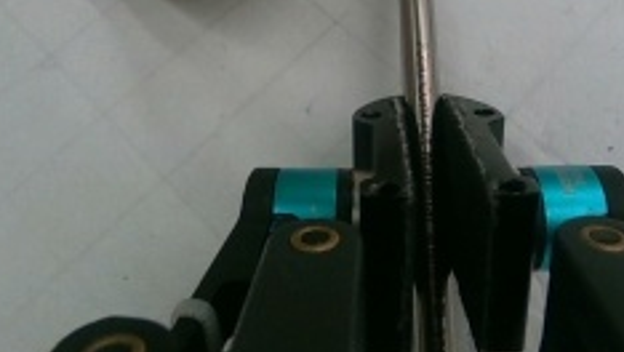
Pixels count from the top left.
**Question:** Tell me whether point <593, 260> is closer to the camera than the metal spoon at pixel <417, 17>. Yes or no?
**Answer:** yes

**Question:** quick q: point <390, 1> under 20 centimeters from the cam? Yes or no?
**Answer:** yes

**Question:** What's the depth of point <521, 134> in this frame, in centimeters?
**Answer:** Point <521, 134> sits about 11.1 centimeters away.

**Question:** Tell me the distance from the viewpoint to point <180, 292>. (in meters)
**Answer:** Somewhere near 0.109 meters.

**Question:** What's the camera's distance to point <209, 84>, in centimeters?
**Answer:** Estimated at 12.1 centimeters.

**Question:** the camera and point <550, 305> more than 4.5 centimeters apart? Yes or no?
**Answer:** yes

